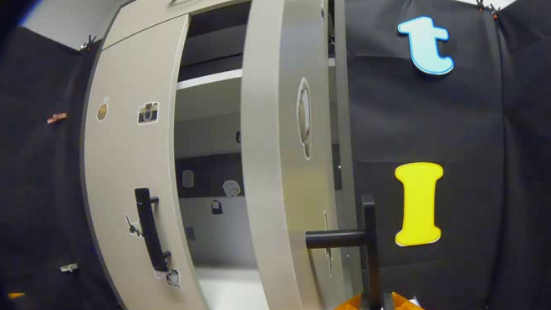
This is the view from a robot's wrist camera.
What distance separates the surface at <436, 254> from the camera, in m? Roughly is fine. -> 0.22 m
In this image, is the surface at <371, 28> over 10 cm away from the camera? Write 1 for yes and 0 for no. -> 1
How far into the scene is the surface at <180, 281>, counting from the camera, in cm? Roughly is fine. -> 12 cm
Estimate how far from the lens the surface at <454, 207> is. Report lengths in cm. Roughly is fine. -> 22 cm
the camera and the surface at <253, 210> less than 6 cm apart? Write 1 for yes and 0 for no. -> 0
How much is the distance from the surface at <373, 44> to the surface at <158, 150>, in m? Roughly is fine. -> 0.23 m
